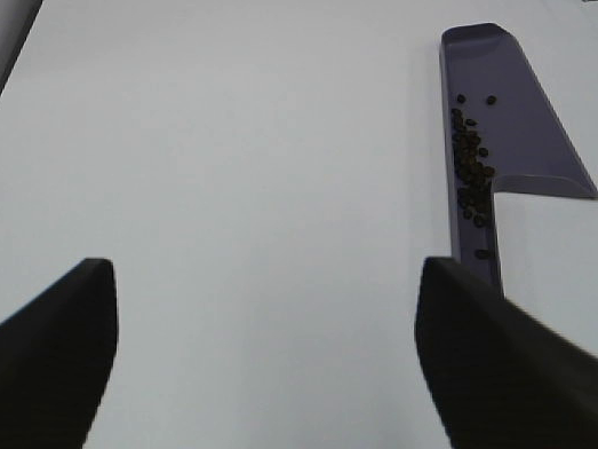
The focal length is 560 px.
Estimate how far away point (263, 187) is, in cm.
46.6
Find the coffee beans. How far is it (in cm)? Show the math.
Position in the image: (469, 167)
Endpoints: (454, 169), (490, 166)
Apparent size = sqrt((490 - 454)^2 + (169 - 166)^2) = 36 px
True size ≈ 2.9 cm
Depth = focal length * true size / apparent size = 560 * 2.9 / 36 = 45.1 cm
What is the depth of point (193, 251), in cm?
42.8
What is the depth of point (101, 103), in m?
0.538
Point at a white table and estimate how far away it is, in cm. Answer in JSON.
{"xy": [223, 130], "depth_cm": 51.0}
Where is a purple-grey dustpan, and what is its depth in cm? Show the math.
Position in the image: (513, 130)
Endpoints: (446, 160), (575, 153)
Apparent size = sqrt((575 - 446)^2 + (160 - 153)^2) = 129 px
True size ≈ 11.4 cm
Depth = focal length * true size / apparent size = 560 * 11.4 / 129 = 49.5 cm
